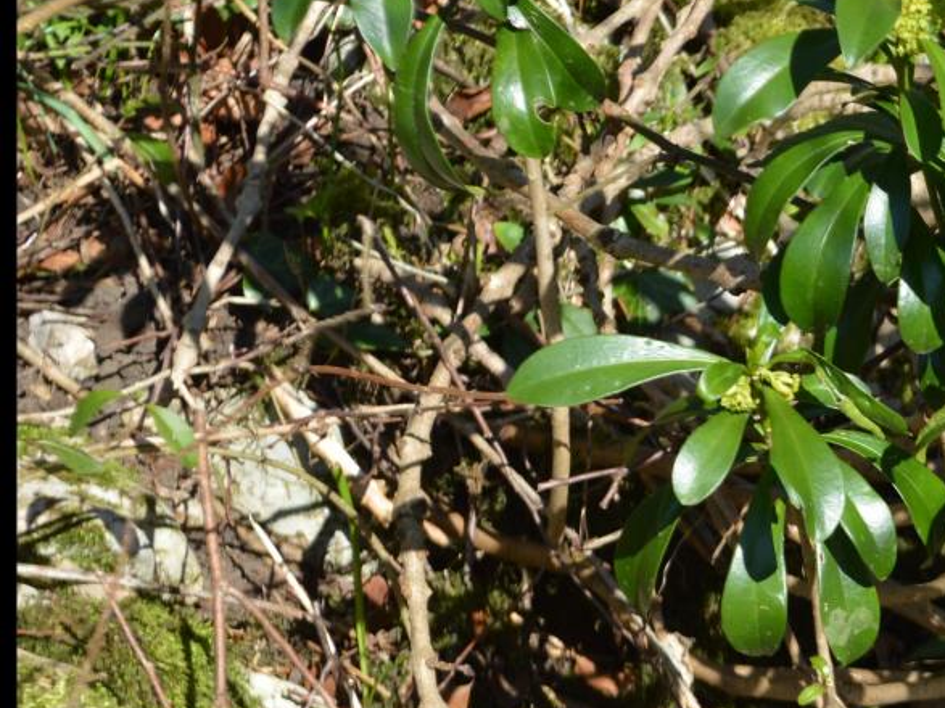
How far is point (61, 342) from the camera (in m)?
2.772
